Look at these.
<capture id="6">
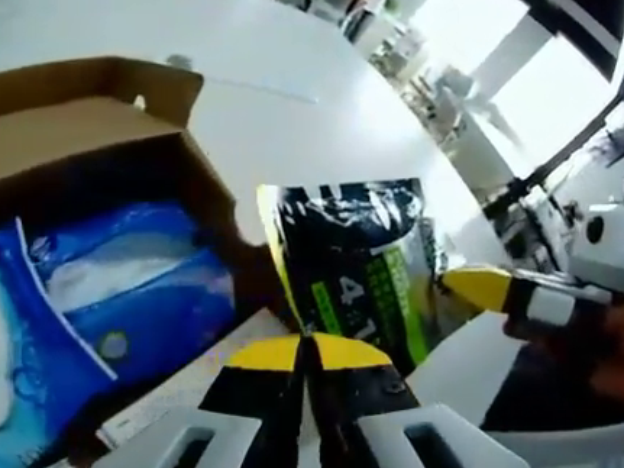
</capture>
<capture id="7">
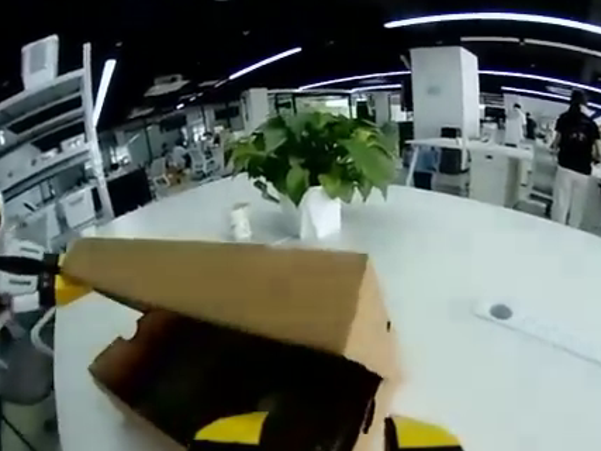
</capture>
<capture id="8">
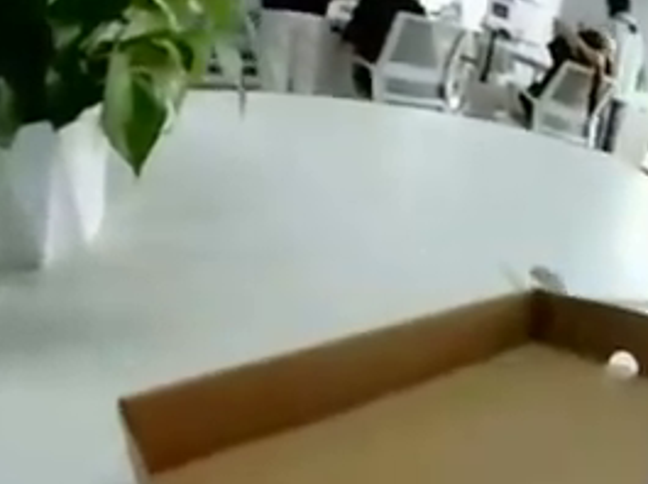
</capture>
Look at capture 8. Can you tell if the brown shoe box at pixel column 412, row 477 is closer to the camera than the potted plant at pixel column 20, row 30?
yes

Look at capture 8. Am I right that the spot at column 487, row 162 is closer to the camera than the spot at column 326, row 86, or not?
yes

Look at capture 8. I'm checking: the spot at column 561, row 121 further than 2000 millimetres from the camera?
yes

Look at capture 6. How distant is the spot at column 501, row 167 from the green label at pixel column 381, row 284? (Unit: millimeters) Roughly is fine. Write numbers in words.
two thousand one hundred forty-five millimetres

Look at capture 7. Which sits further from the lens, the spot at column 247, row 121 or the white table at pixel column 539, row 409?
the spot at column 247, row 121

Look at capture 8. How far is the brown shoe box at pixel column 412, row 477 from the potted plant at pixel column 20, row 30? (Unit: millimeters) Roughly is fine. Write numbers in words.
three hundred twenty-five millimetres

